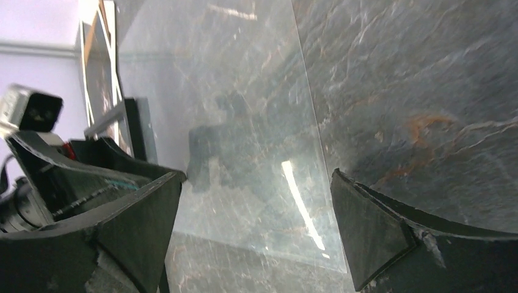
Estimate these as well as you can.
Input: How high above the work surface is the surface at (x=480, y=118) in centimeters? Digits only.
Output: 0.0
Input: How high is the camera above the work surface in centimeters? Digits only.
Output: 13.7
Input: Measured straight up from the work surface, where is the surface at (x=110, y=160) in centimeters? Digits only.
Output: 6.6
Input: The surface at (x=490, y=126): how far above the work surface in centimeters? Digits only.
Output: 0.0
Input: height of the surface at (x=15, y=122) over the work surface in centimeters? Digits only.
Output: 14.4
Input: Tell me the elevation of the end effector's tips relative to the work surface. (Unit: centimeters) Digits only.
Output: 4.3
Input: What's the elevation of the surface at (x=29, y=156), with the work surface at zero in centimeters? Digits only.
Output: 13.8
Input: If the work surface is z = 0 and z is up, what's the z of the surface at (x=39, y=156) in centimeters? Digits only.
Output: 13.2
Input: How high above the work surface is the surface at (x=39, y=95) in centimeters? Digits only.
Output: 12.3
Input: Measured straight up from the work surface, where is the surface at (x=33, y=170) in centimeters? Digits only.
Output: 13.7
